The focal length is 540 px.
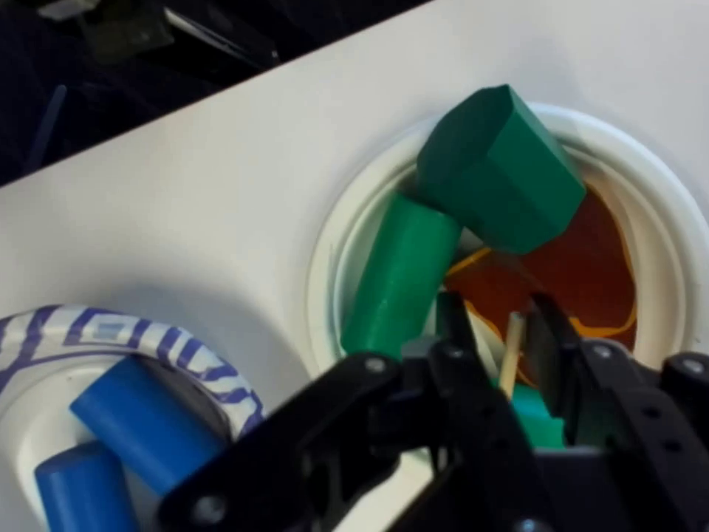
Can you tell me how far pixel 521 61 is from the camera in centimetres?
20.3

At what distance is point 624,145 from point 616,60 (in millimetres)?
34

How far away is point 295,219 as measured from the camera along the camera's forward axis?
9.03 inches

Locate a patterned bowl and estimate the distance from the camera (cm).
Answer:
(95, 329), 20.1 cm

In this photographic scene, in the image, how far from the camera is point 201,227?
0.238 m

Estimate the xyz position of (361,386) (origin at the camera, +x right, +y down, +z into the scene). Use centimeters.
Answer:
(0.2, 2.5, 11.2)

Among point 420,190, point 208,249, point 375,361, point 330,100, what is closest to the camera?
point 375,361

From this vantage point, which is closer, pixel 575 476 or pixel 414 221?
pixel 575 476

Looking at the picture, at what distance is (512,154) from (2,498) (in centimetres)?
24.2

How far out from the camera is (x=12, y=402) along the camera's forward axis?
23.0cm

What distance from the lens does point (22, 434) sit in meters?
0.235

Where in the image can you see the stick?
(512, 355)

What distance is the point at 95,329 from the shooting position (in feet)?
0.660

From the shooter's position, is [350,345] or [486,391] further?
[350,345]

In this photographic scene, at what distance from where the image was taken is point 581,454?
9.3 centimetres

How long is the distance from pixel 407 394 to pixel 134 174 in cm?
17.3

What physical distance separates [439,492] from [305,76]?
0.580 ft

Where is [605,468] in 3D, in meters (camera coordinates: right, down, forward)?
(0.043, 0.035, 0.089)

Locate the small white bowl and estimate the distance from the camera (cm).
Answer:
(663, 195), 18.8 cm

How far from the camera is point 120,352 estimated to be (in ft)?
0.732
